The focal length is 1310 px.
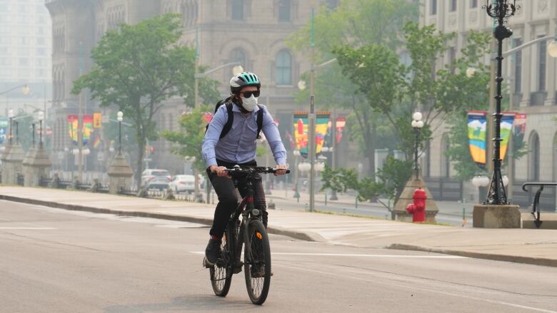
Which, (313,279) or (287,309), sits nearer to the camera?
(287,309)

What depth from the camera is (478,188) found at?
3044 inches

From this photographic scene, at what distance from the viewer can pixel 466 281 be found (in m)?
14.6

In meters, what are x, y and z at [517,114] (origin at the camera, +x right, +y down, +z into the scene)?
(10.96, -1.93, 60.03)

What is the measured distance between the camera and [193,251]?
1872 cm

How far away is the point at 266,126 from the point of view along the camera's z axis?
12.5 meters

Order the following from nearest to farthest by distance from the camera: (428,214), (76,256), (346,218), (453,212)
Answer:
(76,256), (346,218), (428,214), (453,212)

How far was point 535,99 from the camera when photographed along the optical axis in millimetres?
74562

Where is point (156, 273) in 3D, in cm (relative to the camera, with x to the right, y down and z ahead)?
(-138, 132, 1478)

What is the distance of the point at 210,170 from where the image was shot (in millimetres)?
12078

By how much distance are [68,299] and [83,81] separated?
68.0 m

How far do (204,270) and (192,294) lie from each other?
8.20 ft

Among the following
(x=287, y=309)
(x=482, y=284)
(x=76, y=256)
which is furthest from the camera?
(x=76, y=256)

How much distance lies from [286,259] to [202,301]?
4.97 m

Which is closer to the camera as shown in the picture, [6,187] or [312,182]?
[312,182]

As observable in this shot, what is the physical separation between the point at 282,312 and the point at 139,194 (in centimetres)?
4067

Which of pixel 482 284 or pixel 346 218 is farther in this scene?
pixel 346 218

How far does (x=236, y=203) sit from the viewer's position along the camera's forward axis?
40.5 feet

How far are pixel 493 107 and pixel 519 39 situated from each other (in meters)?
30.1

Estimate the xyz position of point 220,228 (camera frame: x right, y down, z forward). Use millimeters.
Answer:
(-559, 693, 12562)

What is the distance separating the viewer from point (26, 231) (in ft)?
78.8

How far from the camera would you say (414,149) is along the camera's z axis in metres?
50.2

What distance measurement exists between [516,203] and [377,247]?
49.6 metres
